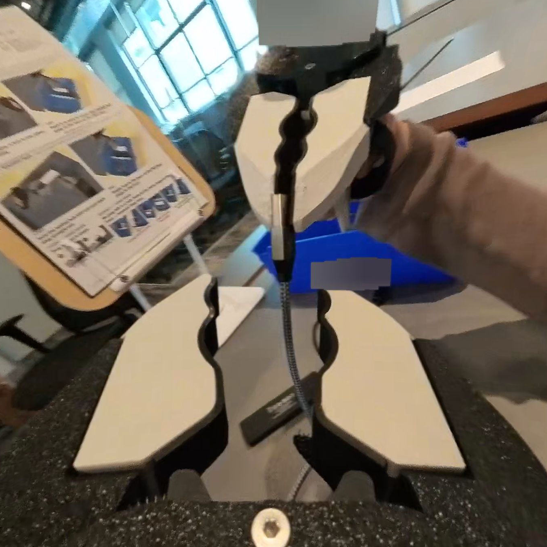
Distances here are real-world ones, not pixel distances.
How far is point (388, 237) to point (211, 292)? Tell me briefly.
The estimated distance from point (211, 292) to point (388, 237) is 19.8 cm.
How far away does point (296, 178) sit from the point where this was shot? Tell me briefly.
The range from the camera to point (296, 178) is 13.6 cm.
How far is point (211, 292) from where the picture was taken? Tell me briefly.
Point (211, 292) appears at a camera distance of 11.3 cm.
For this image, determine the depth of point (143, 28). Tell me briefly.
The range from the camera to point (143, 28) is 536.9 cm.
